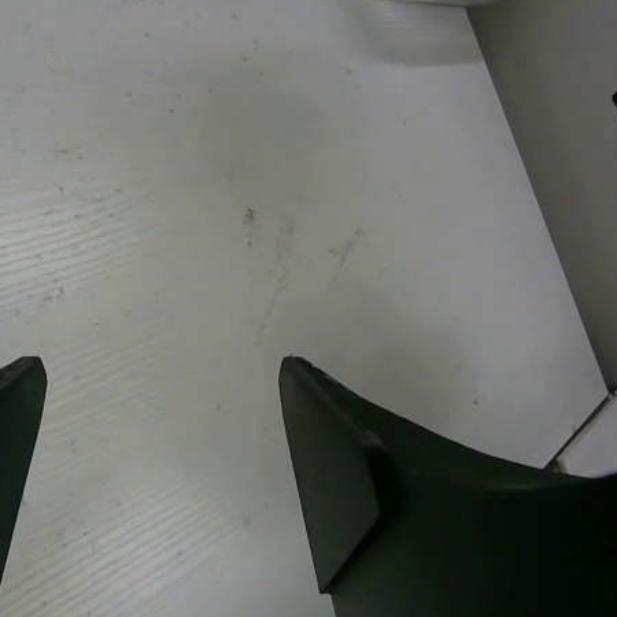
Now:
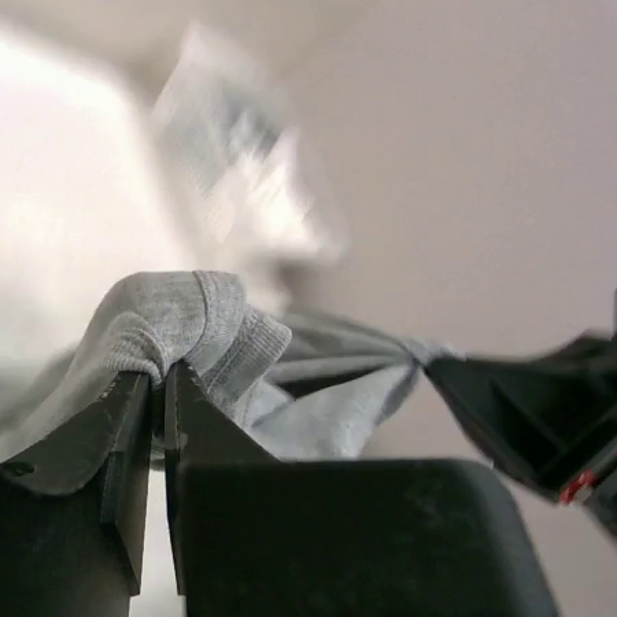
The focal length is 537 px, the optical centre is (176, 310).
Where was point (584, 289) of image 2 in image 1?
out of view
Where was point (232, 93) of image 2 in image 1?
out of view
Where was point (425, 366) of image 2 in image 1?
moved
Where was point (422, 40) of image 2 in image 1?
out of view
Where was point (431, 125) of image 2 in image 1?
out of view
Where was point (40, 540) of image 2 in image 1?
on the gripper
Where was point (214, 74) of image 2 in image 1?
out of view
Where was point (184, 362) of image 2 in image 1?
moved
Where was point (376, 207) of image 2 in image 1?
out of view
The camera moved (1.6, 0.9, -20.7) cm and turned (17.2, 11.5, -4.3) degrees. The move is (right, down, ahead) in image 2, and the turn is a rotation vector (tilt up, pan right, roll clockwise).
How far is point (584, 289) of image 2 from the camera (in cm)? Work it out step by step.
In image 1: out of view, so can't triangulate
Depth ≈ 63.1 cm
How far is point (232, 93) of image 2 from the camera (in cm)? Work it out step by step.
In image 1: out of view, so can't triangulate
Depth ≈ 79.5 cm
